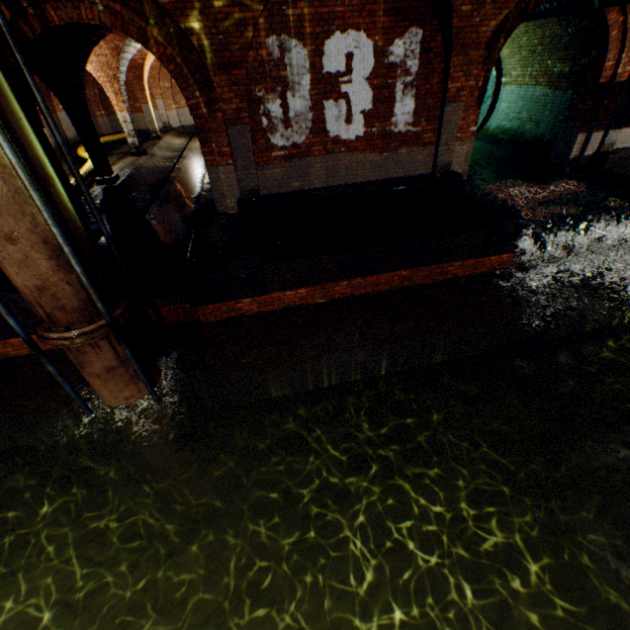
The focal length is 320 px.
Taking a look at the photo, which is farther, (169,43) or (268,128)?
(268,128)

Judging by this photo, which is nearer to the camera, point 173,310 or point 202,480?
point 173,310

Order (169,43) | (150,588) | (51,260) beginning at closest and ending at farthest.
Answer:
(51,260), (169,43), (150,588)

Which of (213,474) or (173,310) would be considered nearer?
(173,310)

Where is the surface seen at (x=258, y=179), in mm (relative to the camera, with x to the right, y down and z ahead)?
(-1365, -3273, 7661)

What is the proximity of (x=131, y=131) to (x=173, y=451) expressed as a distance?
15.2 metres

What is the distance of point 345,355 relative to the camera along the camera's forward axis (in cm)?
869

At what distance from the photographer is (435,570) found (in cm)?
666

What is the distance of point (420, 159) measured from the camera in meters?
8.20

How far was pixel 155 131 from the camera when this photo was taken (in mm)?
19024

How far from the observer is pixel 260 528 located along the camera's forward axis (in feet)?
24.1

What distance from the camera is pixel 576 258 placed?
323 inches

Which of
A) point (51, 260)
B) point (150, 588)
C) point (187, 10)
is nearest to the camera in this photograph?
point (51, 260)

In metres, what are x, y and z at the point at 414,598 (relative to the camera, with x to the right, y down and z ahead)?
(2.00, 5.68, 6.32)

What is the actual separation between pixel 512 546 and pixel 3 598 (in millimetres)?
10862

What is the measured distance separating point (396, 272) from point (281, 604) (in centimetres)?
735

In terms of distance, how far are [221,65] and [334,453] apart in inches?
357

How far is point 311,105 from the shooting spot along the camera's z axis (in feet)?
22.9

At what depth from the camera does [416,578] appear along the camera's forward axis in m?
6.57

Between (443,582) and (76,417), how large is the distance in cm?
924

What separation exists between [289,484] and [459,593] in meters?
4.11

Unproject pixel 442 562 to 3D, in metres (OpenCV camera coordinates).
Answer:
(2.72, 5.28, 6.75)

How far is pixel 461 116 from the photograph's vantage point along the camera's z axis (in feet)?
25.2
